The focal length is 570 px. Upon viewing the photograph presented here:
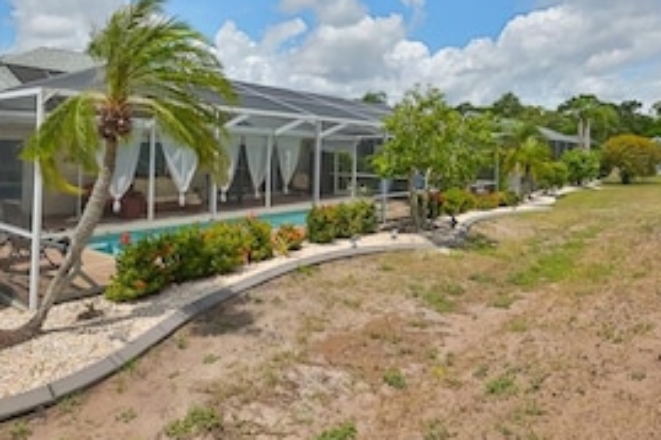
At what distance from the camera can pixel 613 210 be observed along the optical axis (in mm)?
19649

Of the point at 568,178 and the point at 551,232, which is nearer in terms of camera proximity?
the point at 551,232

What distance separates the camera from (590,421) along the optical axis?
509cm

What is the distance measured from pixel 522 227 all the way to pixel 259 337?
10.8m

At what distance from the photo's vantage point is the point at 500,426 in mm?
5085

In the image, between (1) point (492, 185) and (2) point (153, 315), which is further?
(1) point (492, 185)

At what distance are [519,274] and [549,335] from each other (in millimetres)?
3493

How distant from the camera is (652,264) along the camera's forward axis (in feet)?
36.3

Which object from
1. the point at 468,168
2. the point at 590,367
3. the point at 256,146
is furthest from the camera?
the point at 256,146

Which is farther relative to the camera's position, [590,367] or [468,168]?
[468,168]

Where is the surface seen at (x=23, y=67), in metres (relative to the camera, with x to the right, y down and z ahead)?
(-10.54, -5.36, 18.35)

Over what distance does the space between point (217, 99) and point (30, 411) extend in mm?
6617

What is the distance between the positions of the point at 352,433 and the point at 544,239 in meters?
10.5

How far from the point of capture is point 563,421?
5.12m

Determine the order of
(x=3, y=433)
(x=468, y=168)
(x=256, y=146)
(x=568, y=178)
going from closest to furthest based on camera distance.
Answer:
1. (x=3, y=433)
2. (x=468, y=168)
3. (x=256, y=146)
4. (x=568, y=178)

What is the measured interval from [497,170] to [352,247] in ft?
34.9

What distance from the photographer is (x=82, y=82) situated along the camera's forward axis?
7418 millimetres

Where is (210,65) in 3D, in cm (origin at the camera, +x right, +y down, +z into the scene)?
(-148, -194, 663)

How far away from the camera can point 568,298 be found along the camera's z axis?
916 centimetres

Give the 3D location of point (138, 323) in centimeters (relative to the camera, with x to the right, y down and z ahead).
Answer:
(-236, 116, 709)

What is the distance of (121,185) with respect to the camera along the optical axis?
12.0 m

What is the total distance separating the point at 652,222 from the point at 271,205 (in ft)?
34.5

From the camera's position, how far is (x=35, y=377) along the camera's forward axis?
19.1 feet
